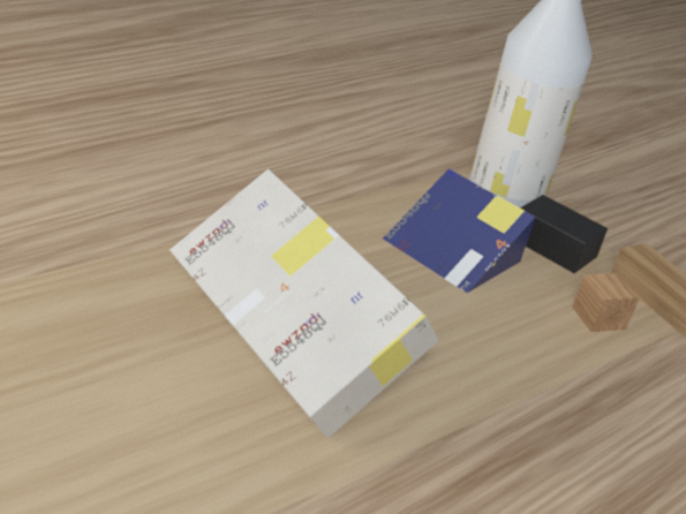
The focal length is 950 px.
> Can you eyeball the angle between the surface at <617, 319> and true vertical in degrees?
0 degrees.
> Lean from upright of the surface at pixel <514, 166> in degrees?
0 degrees.
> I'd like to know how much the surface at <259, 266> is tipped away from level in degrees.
35 degrees.
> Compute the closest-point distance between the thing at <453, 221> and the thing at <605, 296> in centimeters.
5.7 centimeters.
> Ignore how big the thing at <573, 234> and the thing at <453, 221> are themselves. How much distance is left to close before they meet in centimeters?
2.0 centimeters.
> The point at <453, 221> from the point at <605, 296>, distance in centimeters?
12.9 centimeters.
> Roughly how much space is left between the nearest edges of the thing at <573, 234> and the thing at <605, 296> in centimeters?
3.8 centimeters.
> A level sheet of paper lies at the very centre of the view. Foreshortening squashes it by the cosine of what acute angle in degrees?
56 degrees.
